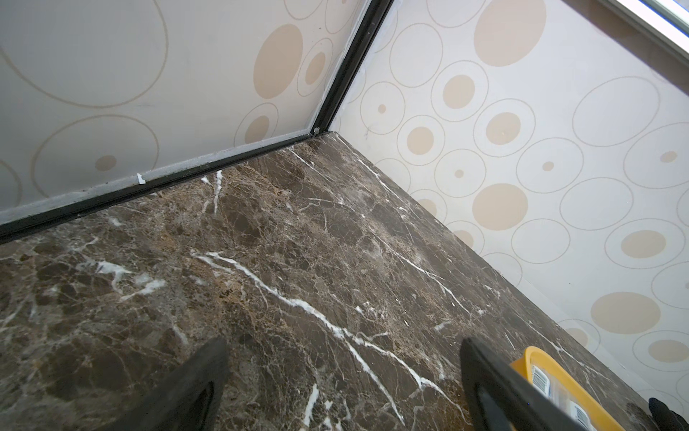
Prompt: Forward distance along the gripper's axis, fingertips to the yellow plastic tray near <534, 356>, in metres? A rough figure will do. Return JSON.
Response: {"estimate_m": 0.12}

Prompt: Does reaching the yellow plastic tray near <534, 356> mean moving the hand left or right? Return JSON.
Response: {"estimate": "right"}

